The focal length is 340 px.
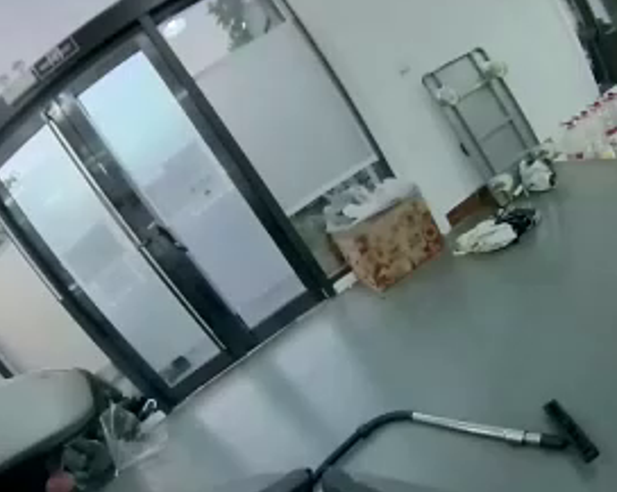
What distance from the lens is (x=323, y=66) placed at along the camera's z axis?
2.575 m

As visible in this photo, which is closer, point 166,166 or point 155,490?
point 155,490

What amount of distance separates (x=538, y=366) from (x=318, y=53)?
252.2cm

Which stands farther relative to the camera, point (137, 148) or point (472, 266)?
point (137, 148)

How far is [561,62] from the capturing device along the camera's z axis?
106.00 inches

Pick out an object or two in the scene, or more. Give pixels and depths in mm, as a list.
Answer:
- wand (472, 427): 938 mm

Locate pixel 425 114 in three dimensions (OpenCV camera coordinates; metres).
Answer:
(0.845, -0.986, 2.441)

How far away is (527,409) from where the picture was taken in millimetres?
878

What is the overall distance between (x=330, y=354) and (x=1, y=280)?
253.8 cm

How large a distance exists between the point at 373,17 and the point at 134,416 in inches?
135.63

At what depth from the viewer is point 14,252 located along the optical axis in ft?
7.153

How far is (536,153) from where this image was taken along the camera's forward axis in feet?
7.892

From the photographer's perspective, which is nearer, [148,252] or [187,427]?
[187,427]

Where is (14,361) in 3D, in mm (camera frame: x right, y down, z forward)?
(-2384, 837, 2202)

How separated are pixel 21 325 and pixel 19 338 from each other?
11.9 centimetres

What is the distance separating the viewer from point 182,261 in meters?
2.435

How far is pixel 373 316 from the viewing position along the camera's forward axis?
2021 mm

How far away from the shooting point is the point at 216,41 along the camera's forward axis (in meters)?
2.410
